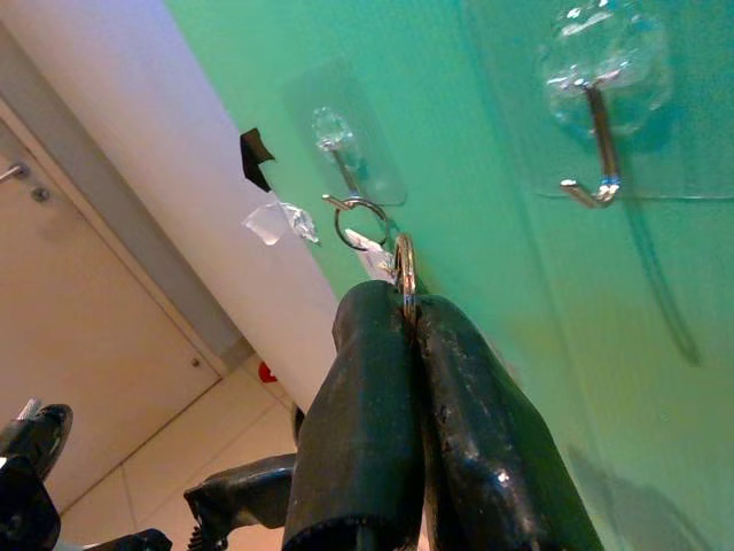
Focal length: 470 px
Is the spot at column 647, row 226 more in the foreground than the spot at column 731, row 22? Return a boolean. False
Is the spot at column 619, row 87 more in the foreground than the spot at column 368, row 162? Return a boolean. True
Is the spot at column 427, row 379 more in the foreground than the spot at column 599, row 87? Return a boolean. True
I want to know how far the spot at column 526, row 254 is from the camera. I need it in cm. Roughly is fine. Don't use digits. Fourteen centimetres.
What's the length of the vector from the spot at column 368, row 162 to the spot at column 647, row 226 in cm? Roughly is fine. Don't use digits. Ten centimetres.
